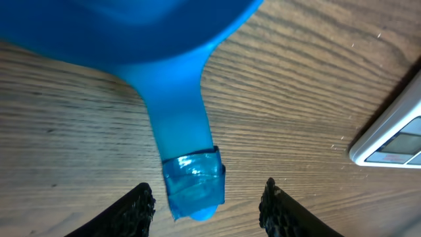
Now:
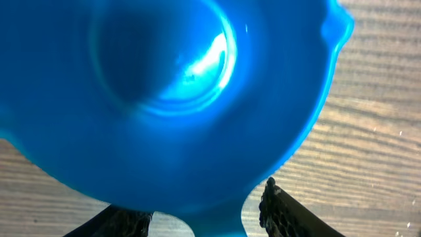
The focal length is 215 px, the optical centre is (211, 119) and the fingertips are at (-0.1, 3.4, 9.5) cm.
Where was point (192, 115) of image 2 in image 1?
out of view
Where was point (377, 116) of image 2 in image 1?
[336, 23]
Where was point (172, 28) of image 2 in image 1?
out of view
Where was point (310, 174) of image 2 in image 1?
[269, 82]
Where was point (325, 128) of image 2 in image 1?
[288, 30]
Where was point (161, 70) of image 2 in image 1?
out of view
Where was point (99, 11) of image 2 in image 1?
out of view
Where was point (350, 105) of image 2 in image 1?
[314, 5]
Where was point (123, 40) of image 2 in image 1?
out of view
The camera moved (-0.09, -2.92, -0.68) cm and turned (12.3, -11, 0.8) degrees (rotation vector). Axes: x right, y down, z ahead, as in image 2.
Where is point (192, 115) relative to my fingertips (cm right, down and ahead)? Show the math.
Match in image 1: out of view, so can't triangulate
Estimated depth ≈ 10.0 cm
Right of the camera = (x − centre x) × depth / focal length = (192 − 211) × 10.0 / 215 = -0.9 cm
Down from the camera = (y − centre y) × depth / focal length = (115 − 119) × 10.0 / 215 = -0.2 cm
Offset = (right, down, depth) − fingertips = (-0.9, -0.2, 10.0) − (-0.1, 3.4, 9.5) = (-0.8, -3.6, 0.5) cm
Between the fingers? no
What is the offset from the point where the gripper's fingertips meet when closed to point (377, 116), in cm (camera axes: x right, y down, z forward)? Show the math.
Match in image 1: (336, 23)
Lens distortion: small
With the camera's turn undone = (336, 23) rotated by (-12.3, 11, -0.8) degrees = (385, 63)
Parallax in y = 63 − 116 = -53 px
Pixels from centre = 63 − 119 = -56 px
Depth = (focal length × move down − pixels from centre × move ahead) / parallax = (215 × (-2.92) − (-56) × (-0.68)) / (-53) = (-627.8 − 38.08) / (-53) = -665.88 / (-53) = 12.6 cm
Right of the camera ≈ 9.9 cm
Down from the camera ≈ -0.1 cm
Offset = (right, down, depth) − fingertips = (9.9, -0.1, 12.6) − (-0.1, 3.4, 9.5) = (10.0, -3.5, 3.1) cm
Between the fingers? no
